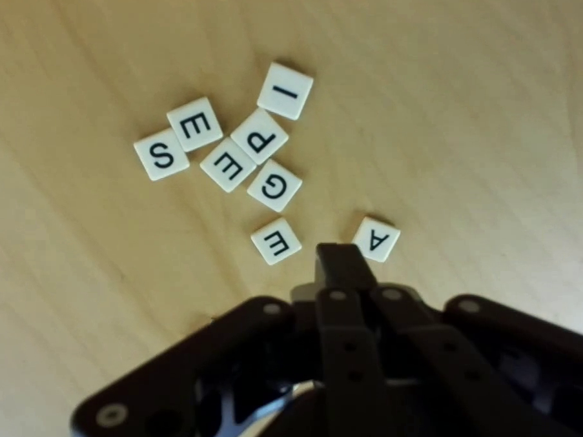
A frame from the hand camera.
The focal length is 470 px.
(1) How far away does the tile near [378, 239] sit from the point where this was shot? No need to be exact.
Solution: 23 cm
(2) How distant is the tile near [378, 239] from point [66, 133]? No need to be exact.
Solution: 15 cm
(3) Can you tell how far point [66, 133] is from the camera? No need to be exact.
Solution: 20 cm
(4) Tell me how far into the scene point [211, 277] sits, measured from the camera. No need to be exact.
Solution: 23 cm
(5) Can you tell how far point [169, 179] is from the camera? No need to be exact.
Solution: 21 cm
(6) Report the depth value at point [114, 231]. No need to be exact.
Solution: 22 cm
